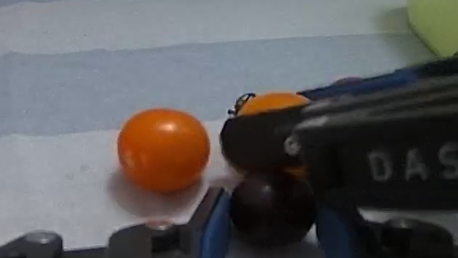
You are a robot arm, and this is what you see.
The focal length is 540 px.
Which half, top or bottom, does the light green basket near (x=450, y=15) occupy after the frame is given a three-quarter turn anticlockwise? Bottom
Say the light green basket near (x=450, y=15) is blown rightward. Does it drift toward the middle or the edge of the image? The edge
